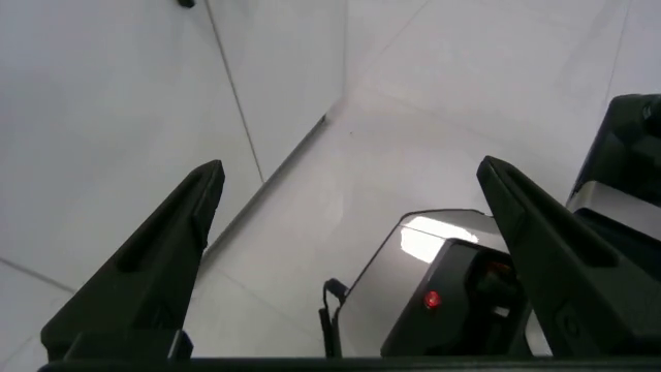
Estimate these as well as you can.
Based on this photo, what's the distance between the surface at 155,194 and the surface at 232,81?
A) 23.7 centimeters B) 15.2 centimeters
A) 23.7 centimeters
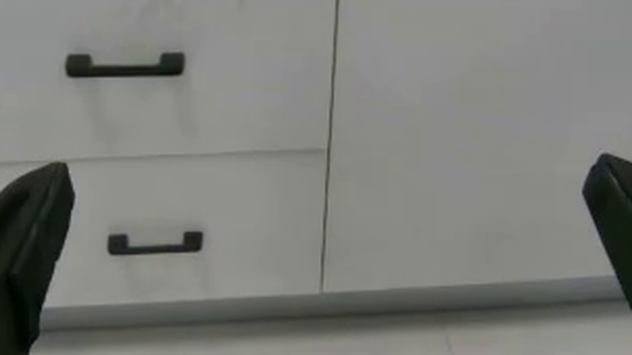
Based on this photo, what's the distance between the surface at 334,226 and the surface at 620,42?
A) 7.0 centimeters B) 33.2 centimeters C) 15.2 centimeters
B) 33.2 centimeters
